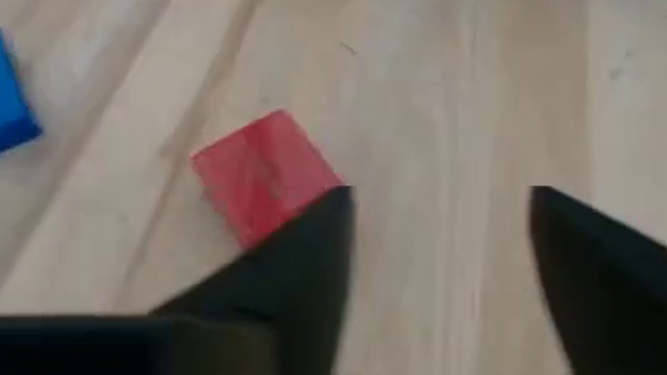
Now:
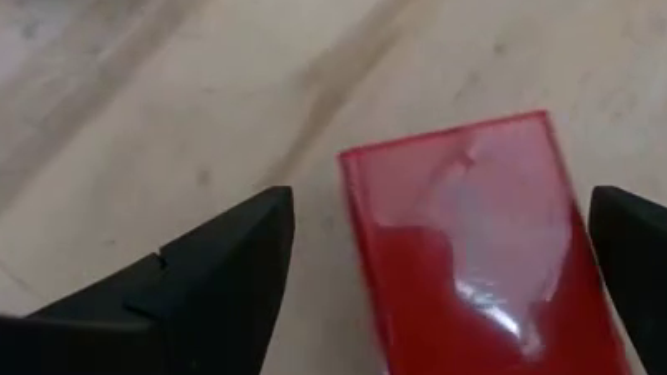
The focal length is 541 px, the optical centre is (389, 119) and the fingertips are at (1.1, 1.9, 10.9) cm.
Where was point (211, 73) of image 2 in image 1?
[107, 169]
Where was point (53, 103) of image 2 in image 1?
[18, 216]
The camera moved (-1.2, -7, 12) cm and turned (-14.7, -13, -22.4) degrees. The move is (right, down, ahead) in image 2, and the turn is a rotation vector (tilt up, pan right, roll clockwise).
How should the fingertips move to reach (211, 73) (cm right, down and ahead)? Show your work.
Match in image 1: (107, 169)
Lens distortion: small
Without the rotation = (107, 169) rotated by (14.7, 13, 22.4) degrees = (269, -49)
Shift in y = -49 - 73 = -122 px
Pixels from centre = -49 - 119 = -168 px
Depth = (focal length × move down - pixels from centre × move ahead) / shift = (541 × (-7) - (-168) × 12) / (-122) = (-3787 - (-2016)) / (-122) = -1771 / (-122) = 14.5 cm
Right of the camera = (x - centre x) × depth / focal length = (211 - 389) × 14.5 / 541 = -4.8 cm
Down from the camera = (y - centre y) × depth / focal length = (73 - 119) × 14.5 / 541 = -1.2 cm
Offset = (right, down, depth) - fingertips = (-4.8, -1.2, 14.5) - (1.1, 1.9, 10.9) = (-5.9, -3.1, 3.6) cm
Is that point where the fingertips would close? no
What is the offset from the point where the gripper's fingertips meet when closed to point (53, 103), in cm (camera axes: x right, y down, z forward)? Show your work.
Match in image 1: (18, 216)
Lens distortion: small
Without the rotation = (18, 216) rotated by (14.7, 13, 22.4) degrees = (187, -36)
Shift in y = -36 - 103 = -139 px
Pixels from centre = -36 - 119 = -155 px
Depth = (focal length × move down - pixels from centre × move ahead) / shift = (541 × (-7) - (-155) × 12) / (-139) = (-3787 - (-1860)) / (-139) = -1927 / (-139) = 13.9 cm
Right of the camera = (x - centre x) × depth / focal length = (53 - 389) × 13.9 / 541 = -8.6 cm
Down from the camera = (y - centre y) × depth / focal length = (103 - 119) × 13.9 / 541 = -0.4 cm
Offset = (right, down, depth) - fingertips = (-8.6, -0.4, 13.9) - (1.1, 1.9, 10.9) = (-9.7, -2.3, 3.0) cm
Is that point where the fingertips would close? no
